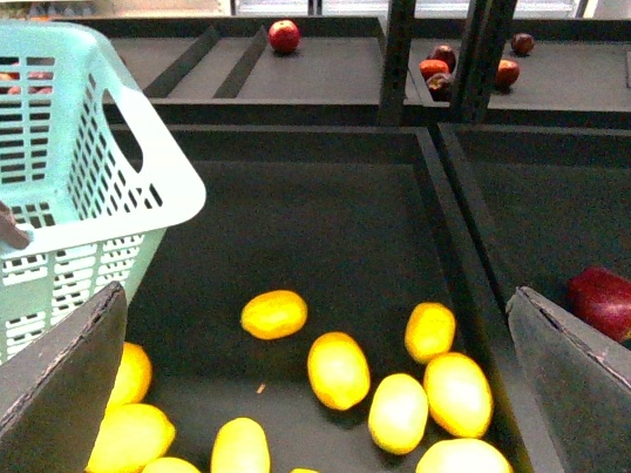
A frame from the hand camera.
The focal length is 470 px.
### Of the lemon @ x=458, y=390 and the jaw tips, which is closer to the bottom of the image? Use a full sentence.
The lemon @ x=458, y=390 is closer to the bottom edge than the jaw tips.

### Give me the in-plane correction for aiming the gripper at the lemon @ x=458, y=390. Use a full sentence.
In its own frame, the gripper should go toward the lemon @ x=458, y=390 by 6.7 inches to the right and 13.0 inches down.

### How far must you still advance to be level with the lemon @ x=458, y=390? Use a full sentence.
The along-axis distance from the fingertips to the lemon @ x=458, y=390 works out to 9.1 inches.

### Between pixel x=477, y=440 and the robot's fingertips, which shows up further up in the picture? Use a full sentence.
The robot's fingertips are further up in the picture.

